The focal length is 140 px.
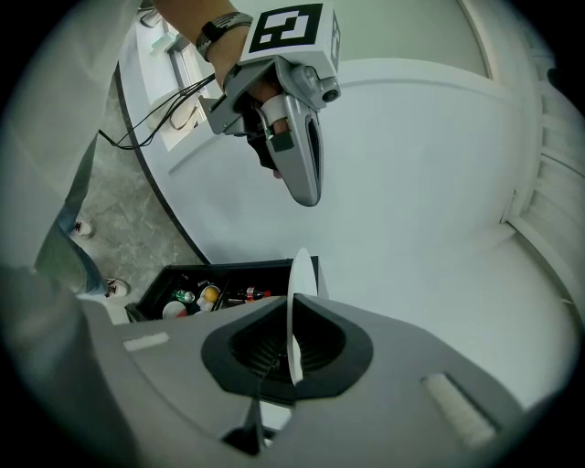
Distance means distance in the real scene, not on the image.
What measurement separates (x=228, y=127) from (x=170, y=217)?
3.746ft

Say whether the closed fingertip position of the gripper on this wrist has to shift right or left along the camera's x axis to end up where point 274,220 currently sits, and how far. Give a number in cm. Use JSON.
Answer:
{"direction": "left", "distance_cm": 9.2}

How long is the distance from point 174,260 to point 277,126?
121.9 cm

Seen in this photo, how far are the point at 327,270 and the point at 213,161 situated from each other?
89.5cm

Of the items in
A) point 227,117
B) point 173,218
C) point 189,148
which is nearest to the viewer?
point 227,117

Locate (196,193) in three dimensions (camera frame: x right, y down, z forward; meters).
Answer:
(-0.580, -0.227, 0.713)

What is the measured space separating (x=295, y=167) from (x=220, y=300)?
2.111 feet

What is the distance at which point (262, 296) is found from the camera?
52.7 cm

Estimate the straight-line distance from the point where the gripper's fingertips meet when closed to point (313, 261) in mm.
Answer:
358

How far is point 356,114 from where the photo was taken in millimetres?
409

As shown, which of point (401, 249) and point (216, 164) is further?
point (401, 249)

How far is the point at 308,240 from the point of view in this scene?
0.78 metres

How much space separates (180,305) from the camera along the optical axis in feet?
1.96

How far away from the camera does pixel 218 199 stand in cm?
71.7

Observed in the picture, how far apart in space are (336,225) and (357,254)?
0.814 feet

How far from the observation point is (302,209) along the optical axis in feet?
2.22

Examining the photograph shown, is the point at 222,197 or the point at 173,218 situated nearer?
the point at 222,197

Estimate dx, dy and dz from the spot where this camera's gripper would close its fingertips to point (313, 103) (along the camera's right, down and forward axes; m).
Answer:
(0.028, -0.190, 0.010)

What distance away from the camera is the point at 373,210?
0.61 meters

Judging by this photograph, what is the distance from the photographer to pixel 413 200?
543 millimetres

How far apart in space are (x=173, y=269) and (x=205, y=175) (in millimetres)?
618

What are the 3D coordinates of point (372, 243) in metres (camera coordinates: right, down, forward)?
(0.447, 0.070, 0.715)

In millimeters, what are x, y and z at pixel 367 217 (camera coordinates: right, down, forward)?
(372, -70, 636)

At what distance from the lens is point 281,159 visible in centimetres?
11.4

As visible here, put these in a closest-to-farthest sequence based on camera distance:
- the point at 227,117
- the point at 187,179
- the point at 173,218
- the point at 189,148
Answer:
the point at 227,117, the point at 189,148, the point at 187,179, the point at 173,218

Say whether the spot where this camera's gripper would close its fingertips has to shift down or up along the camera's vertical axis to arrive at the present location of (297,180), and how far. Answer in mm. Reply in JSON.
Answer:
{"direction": "up", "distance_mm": 100}

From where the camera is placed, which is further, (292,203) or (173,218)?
(173,218)
